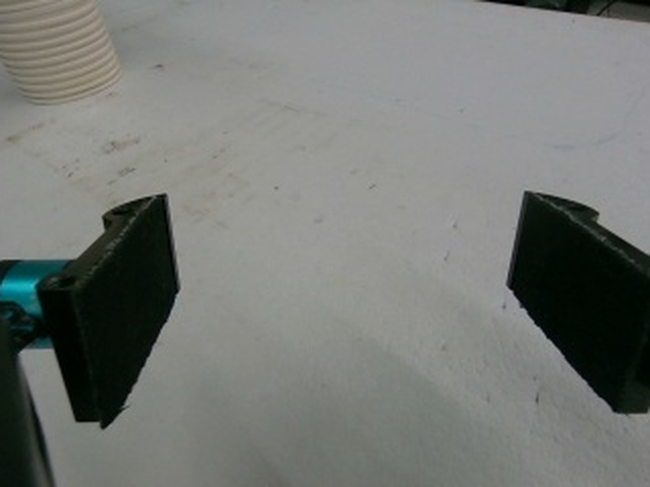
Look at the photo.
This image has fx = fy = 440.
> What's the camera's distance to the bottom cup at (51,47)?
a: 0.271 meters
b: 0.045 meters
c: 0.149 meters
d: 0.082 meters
a
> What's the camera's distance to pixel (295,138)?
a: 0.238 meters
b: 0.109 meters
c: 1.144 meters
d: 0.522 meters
a
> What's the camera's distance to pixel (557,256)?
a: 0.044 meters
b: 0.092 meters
b
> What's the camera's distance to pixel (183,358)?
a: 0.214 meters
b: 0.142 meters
b
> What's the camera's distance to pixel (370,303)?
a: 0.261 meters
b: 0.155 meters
b
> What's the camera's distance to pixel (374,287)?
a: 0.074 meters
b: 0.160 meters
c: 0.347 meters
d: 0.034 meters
b
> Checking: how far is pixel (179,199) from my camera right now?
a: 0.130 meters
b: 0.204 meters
b
